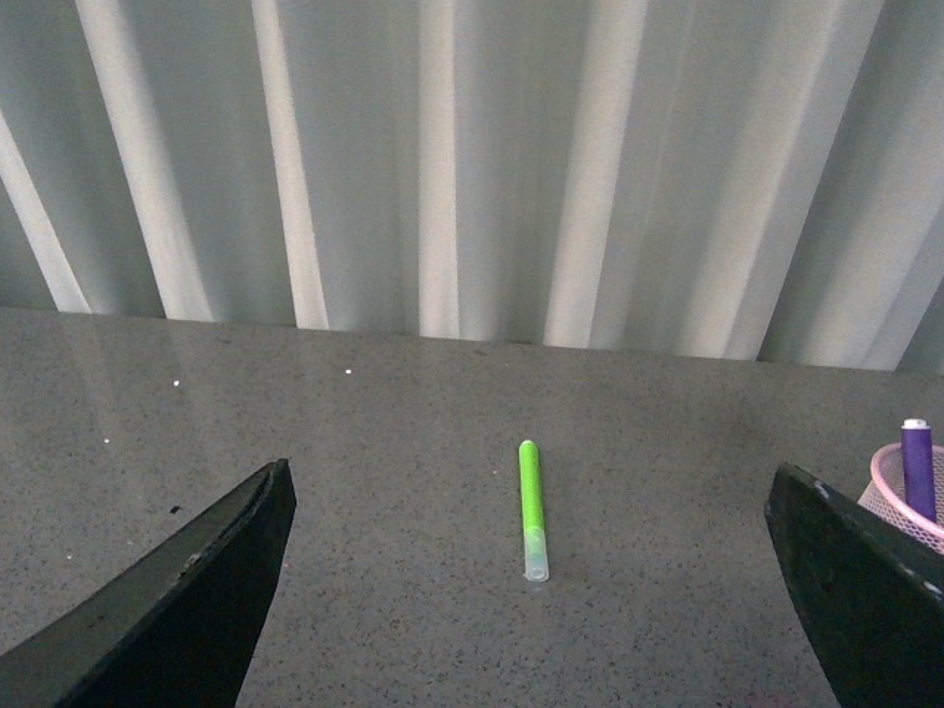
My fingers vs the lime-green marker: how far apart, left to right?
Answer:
right: 3.8 cm
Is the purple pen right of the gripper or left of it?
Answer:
right
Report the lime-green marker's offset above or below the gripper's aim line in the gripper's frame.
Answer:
down: 24.7 cm
